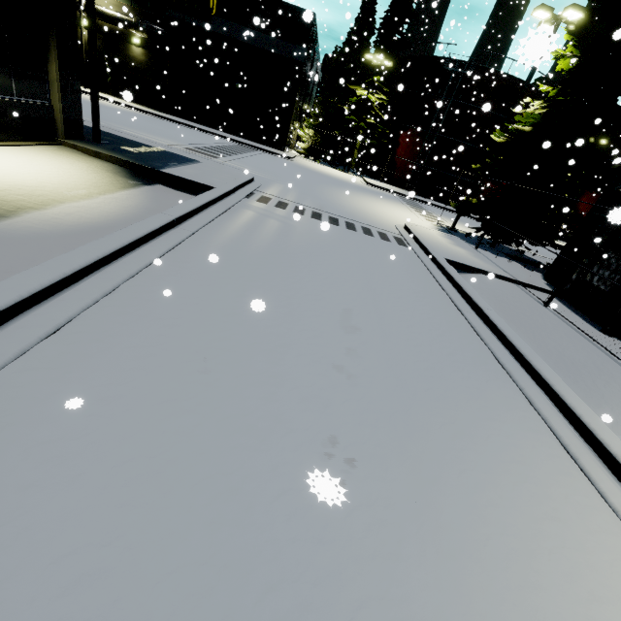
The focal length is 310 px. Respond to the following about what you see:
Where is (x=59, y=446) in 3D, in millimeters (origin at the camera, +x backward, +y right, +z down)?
(-2445, -1975, 1074)

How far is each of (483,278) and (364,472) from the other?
9.84 m

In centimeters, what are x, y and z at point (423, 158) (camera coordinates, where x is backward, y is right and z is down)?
(-3347, 1218, -1637)

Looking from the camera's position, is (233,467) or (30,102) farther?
(30,102)

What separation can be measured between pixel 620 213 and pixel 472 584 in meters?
3.88

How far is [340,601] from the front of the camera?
6.98 feet

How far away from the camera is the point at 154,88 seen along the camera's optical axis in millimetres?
29703

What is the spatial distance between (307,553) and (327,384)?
187 cm

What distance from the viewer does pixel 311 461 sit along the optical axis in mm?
2969

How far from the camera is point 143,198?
8.64m

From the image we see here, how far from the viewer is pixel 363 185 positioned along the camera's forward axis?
27.7 meters

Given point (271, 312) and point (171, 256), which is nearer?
point (271, 312)

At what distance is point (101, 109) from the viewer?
21328mm

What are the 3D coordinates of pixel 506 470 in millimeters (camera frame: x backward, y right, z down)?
(-3584, 2268, 1842)

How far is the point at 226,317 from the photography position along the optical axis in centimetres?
457

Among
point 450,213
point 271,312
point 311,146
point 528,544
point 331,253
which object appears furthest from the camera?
point 311,146

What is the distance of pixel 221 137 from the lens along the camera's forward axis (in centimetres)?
2780

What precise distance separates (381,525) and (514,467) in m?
2.07

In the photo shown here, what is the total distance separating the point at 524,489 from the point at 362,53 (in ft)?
140

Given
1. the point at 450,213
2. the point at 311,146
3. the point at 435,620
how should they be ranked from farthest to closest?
the point at 311,146 > the point at 450,213 > the point at 435,620

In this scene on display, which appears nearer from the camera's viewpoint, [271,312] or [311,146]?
[271,312]

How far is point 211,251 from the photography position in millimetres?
6410

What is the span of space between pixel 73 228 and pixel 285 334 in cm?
485
